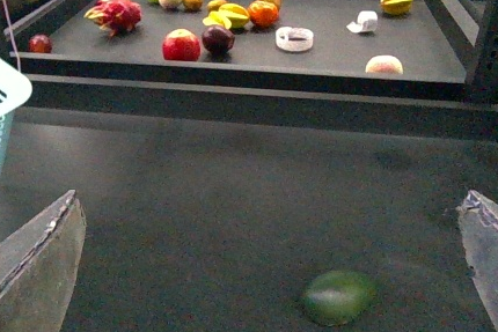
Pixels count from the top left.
(1) Before the grasp: does the dark green fruit fit within a 1.3 inches grip aperture?
Solution: nope
(2) How much length does the dark green fruit have? In inches, please. No need to be exact.
Solution: 3 inches
(3) Find the distance between the dark green fruit and the camera. In inches, please. No need to be exact.
Solution: 21 inches
